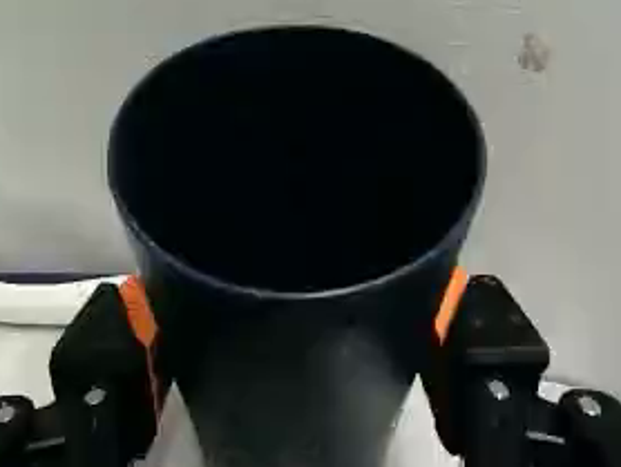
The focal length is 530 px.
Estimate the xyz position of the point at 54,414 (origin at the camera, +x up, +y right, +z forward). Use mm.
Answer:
(-41, -60, 128)

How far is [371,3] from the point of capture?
0.539ft

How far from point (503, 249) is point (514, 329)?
0.095 metres

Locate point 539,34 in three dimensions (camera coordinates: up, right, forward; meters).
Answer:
(0.062, 0.072, 0.162)

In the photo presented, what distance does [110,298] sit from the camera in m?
0.139

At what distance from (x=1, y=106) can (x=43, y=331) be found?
4.53 inches

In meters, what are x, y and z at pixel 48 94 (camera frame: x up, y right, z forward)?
(0.057, -0.109, 0.211)

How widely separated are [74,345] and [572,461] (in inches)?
4.38

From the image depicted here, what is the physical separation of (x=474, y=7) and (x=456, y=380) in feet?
0.358

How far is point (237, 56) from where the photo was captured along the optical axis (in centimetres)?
11.7

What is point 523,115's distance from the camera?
0.595 ft

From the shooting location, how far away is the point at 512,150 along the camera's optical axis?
191 mm

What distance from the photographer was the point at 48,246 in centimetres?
27.5

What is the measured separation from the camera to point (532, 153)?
7.50 inches

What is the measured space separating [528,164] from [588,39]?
48mm

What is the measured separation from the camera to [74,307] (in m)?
0.263

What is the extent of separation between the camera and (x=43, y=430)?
0.125m
